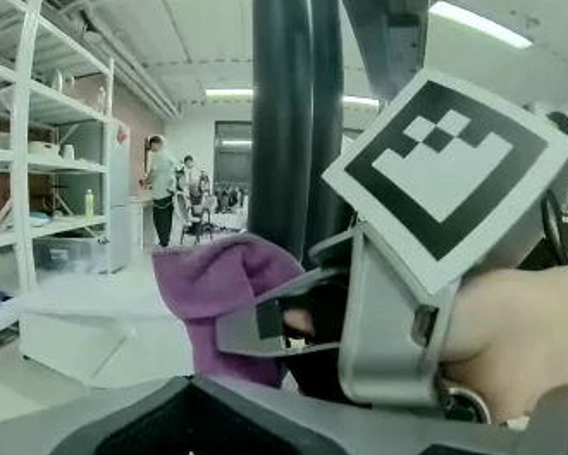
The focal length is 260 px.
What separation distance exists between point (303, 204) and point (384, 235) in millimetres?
143

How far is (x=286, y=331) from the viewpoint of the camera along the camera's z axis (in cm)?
12.1

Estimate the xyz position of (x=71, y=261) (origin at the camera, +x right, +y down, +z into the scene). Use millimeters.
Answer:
(-1511, 227, 1439)

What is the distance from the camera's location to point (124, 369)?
799 mm

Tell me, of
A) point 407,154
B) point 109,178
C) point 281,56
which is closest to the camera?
point 407,154

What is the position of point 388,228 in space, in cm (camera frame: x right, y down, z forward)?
(3.3, 0.0, 8.6)

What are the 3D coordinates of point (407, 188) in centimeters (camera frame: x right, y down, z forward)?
(4.0, -1.2, 8.7)

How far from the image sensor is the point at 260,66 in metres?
0.202

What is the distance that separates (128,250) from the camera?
2.509 m

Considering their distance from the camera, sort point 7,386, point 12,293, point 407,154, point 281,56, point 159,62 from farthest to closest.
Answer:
point 159,62
point 12,293
point 7,386
point 281,56
point 407,154

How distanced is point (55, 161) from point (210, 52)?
321.3 centimetres

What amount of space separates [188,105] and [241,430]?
5980 millimetres

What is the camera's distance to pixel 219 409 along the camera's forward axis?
0.077 meters

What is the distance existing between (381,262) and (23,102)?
5.415 feet

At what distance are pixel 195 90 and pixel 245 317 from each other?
5.560 metres

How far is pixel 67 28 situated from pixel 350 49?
3429 millimetres

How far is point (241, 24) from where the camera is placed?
9.447 feet

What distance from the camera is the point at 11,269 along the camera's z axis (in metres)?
1.227

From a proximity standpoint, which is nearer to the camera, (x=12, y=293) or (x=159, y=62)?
(x=12, y=293)

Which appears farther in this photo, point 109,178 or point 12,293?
point 109,178

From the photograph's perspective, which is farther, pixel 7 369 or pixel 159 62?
pixel 159 62

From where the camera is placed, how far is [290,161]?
21.0 cm

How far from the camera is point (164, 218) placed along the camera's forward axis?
3.327 metres
